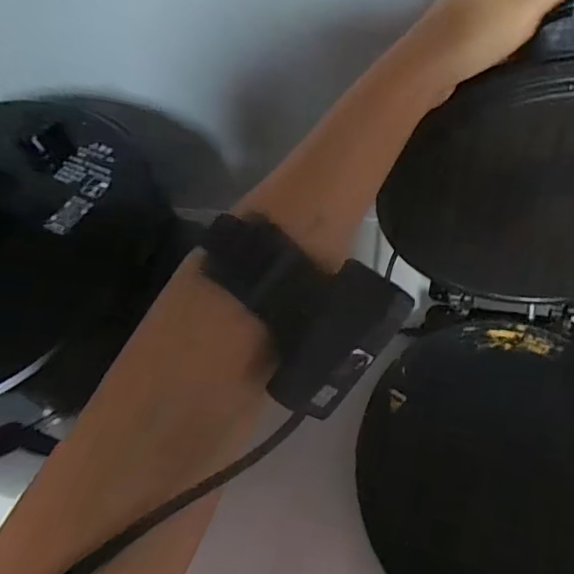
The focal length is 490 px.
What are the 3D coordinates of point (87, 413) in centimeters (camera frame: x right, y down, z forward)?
(-8.0, 5.1, 22.4)

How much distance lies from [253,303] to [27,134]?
0.819 feet

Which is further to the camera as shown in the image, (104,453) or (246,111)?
(246,111)

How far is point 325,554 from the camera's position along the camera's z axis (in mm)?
635

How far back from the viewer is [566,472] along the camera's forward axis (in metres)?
0.450

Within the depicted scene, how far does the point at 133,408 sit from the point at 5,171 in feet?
0.776

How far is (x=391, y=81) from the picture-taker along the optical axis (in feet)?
0.782

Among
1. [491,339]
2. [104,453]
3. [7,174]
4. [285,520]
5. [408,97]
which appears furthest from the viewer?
[285,520]

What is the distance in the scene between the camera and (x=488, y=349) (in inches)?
19.61

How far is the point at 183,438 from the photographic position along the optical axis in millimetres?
223

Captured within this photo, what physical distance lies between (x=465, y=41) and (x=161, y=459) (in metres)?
0.244

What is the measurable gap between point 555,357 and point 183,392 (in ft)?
1.350

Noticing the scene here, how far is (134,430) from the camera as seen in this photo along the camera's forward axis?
21.9 cm

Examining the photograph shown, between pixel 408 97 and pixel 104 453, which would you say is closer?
pixel 104 453

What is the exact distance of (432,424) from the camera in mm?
485

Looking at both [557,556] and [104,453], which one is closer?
[104,453]

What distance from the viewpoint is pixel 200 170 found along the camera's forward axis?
19.29 inches

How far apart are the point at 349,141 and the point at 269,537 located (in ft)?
1.711

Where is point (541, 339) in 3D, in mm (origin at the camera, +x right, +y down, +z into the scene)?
(267, 54, 489)

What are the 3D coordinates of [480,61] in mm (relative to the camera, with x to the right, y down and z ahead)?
(104, -121, 244)

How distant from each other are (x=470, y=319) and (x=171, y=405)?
14.72 inches

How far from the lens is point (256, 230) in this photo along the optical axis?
0.749 feet

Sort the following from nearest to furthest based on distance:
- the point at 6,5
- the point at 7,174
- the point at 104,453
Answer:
the point at 104,453 → the point at 7,174 → the point at 6,5
